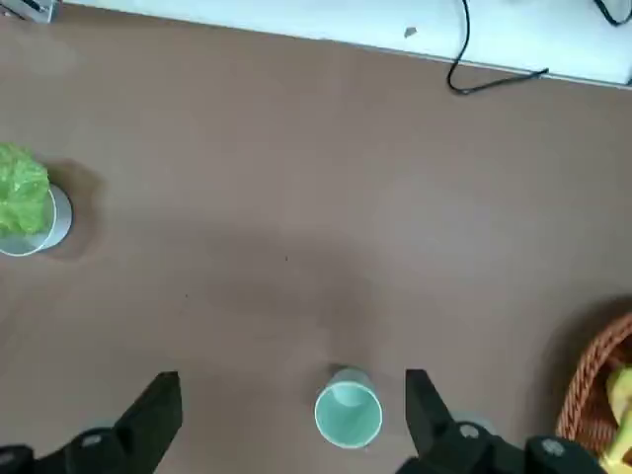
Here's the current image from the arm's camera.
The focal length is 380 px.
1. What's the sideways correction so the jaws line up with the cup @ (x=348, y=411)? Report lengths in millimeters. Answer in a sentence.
With respect to the gripper tips, the lateral displacement of the cup @ (x=348, y=411) is 48 millimetres to the right.
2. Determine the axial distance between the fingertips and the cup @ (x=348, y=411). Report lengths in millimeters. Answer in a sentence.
In the pointing direction, the distance still to close between the jaws and the cup @ (x=348, y=411) is 333 millimetres.
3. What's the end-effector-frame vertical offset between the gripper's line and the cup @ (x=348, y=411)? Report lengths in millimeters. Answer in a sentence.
In the wrist camera image, the vertical offset of the cup @ (x=348, y=411) from the gripper's pointing line is 217 millimetres down.
